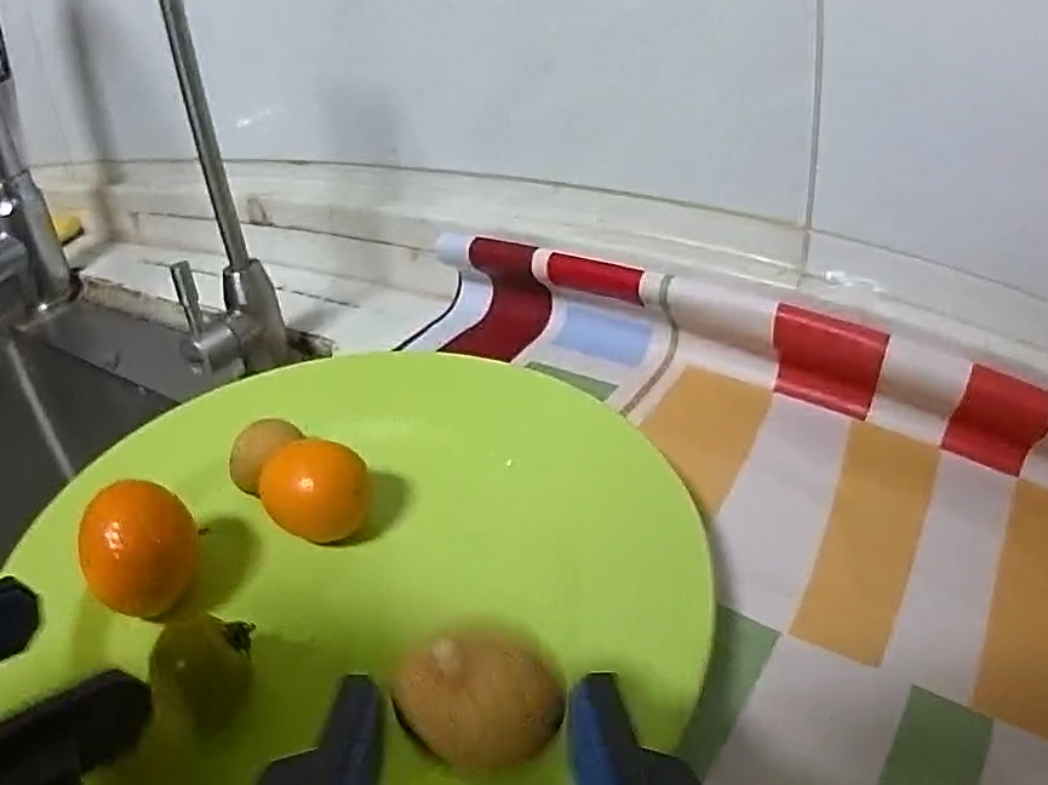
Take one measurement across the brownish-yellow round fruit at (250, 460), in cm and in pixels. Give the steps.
Real size ~ 2.7 cm
Edges: (233, 483), (281, 419)
Apparent size = sqrt((281 - 233)**2 + (483 - 419)**2) = 80 px
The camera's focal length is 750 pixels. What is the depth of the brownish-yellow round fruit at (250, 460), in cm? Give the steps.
Depth = focal length * real size / apparent size = 750 * 2.7 / 80 = 25.3 cm
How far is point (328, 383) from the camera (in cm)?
27.7
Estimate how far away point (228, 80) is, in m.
0.376
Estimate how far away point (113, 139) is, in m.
0.481
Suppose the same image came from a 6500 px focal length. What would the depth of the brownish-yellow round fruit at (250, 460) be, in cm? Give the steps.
Depth = focal length * real size / apparent size = 6500 * 2.7 / 80 = 219.4 cm
